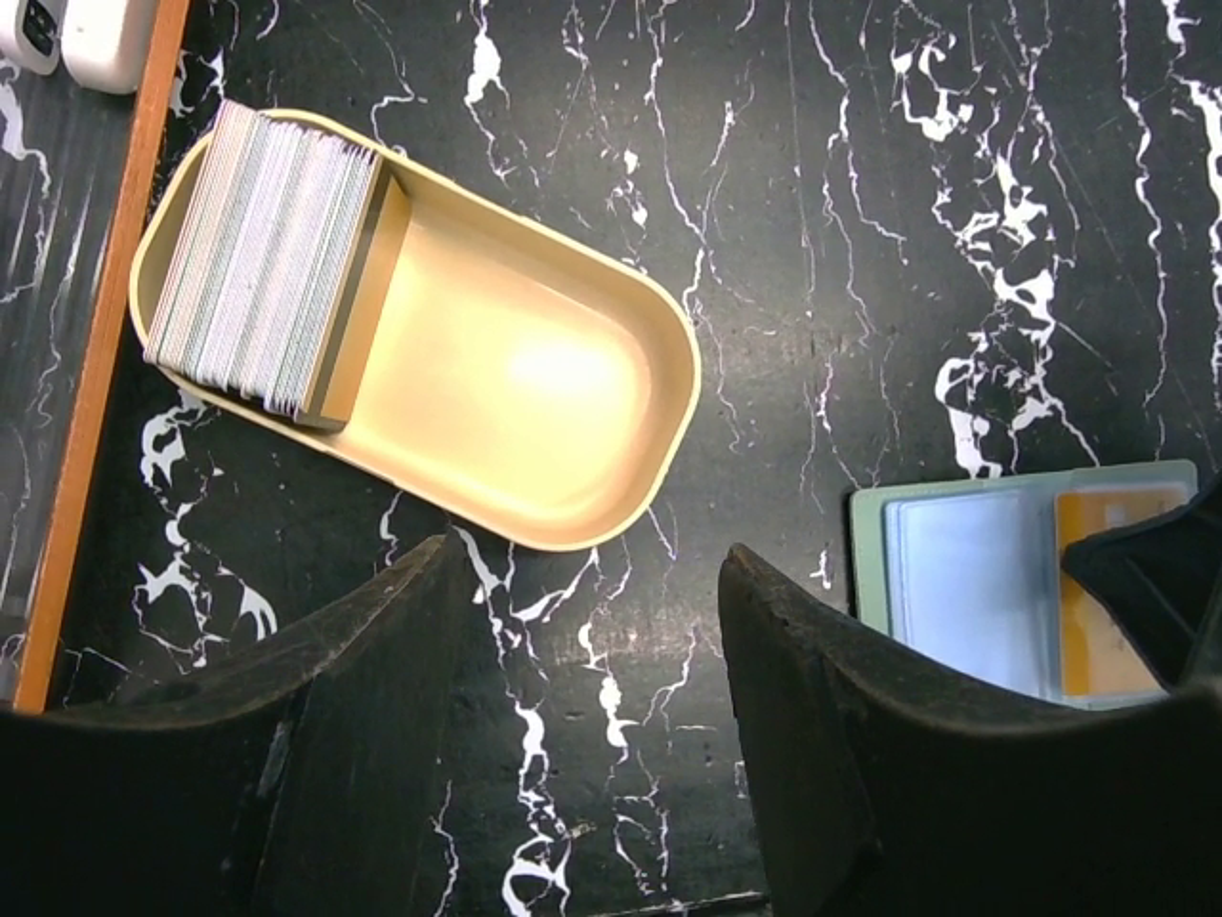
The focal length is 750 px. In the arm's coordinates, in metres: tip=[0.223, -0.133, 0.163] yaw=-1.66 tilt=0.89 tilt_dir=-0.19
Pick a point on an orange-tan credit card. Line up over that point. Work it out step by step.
Orange-tan credit card: pixel (1100, 663)
Where the gripper would land: (551, 518)
Offset right in the picture ≈ 0.231 m
Offset up in the picture ≈ -0.063 m
Picture right, in the arm's axes = (cos(yaw), sin(yaw)) = (cos(-1.66), sin(-1.66)) = (-0.089, -0.996)
Picture up, in the arm's axes = (-sin(yaw), cos(yaw)) = (0.996, -0.089)
Move = offset right × picture right + offset up × picture up = 0.231 × (-0.089, -0.996) + (-0.063) × (0.996, -0.089) = (-0.083, -0.224) m
Goal = tip + move = (0.223, -0.133) + (-0.083, -0.224) = (0.140, -0.357) m
Distance to move = √((-0.083)² + (-0.224)²) = 0.239 m
Lined up before the move (within 0.02 m)? 0.239 ≥ 0.02, so no
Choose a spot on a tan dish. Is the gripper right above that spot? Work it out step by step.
Tan dish: pixel (527, 396)
Where the gripper would land: (551, 518)
Offset right in the picture ≈ -0.009 m
Offset up in the picture ≈ 0.047 m
Picture right, in the arm's axes = (cos(yaw), sin(yaw)) = (cos(-1.66), sin(-1.66)) = (-0.089, -0.996)
Picture up, in the arm's axes = (-sin(yaw), cos(yaw)) = (0.996, -0.089)
Move = offset right × picture right + offset up × picture up = -0.009 × (-0.089, -0.996) + 0.047 × (0.996, -0.089) = (0.048, 0.005) m
Goal = tip + move = (0.223, -0.133) + (0.048, 0.005) = (0.271, -0.128) m
Distance to move = √(0.048² + 0.005²) = 0.048 m
Lined up (within 0.02 m)? 0.048 ≥ 0.02, so no
